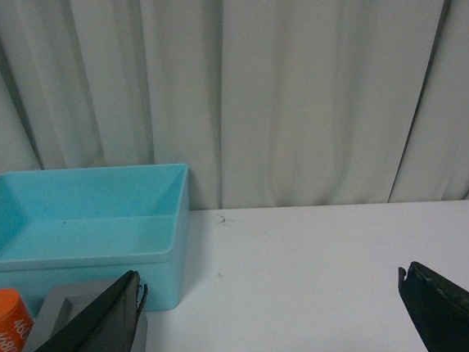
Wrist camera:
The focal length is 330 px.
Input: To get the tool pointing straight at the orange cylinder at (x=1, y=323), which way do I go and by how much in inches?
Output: 9.2 to the left; 7.5 down
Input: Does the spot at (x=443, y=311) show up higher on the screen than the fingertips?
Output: no
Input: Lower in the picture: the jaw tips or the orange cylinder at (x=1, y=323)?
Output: the orange cylinder at (x=1, y=323)
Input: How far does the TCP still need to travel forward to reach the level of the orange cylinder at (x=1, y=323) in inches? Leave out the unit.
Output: 5.3
